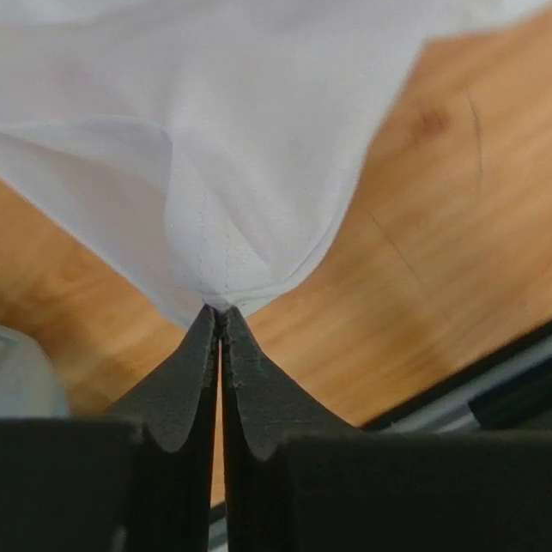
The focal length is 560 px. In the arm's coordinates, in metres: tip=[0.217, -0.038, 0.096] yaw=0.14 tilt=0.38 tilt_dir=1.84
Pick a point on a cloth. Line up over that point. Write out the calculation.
Cloth: pixel (160, 72)
Going straight down, the gripper lands at: (235, 182)
Error right in the picture ~ -0.028 m
Error up in the picture ~ 0.046 m
Picture right, in the arm's axes = (cos(yaw), sin(yaw)) = (cos(0.14), sin(0.14)) = (0.990, 0.140)
Picture up, in the arm's axes = (-sin(yaw), cos(yaw)) = (-0.140, 0.990)
Move = error right * picture right + error up * picture up = -0.028 * (0.990, 0.140) + 0.046 * (-0.140, 0.990) = (-0.034, 0.042) m
Target = tip + move = (0.217, -0.038) + (-0.034, 0.042) = (0.183, 0.004) m
Length of the move = sqrt((-0.034)**2 + 0.042**2) = 0.054 m
Lined up before moving (within 0.02 m)? 0.054 >= 0.02, so no
